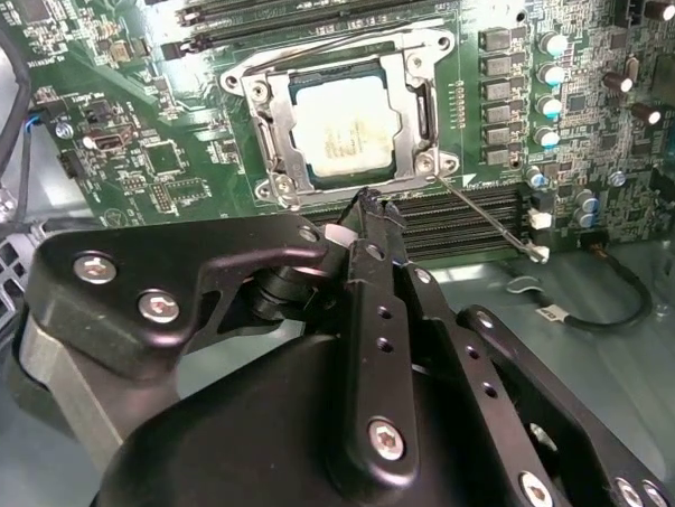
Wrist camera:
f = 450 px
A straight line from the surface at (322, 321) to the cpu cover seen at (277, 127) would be 124 millimeters long.
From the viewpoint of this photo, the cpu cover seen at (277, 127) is 202 millimeters away.
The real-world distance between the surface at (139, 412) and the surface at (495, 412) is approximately 58 millimeters.
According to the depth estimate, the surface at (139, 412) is 65 millimeters from the camera.
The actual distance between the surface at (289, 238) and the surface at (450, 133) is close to 133 millimeters.
